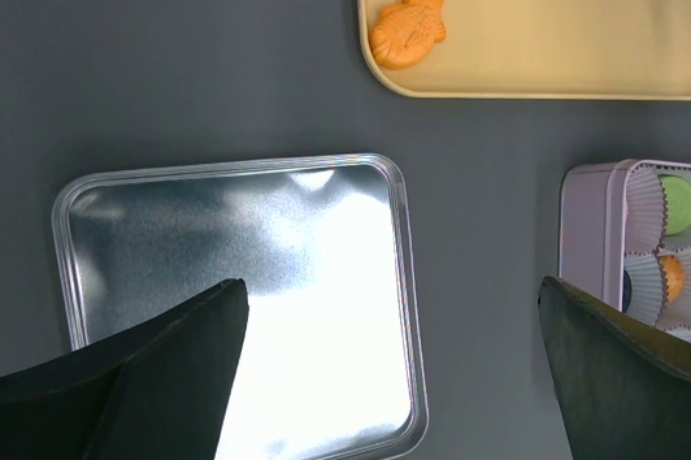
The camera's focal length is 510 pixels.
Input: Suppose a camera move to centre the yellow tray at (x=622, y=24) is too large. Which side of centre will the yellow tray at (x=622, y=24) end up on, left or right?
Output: Left.
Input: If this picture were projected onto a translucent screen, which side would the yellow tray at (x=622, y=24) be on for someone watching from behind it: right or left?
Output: Left.
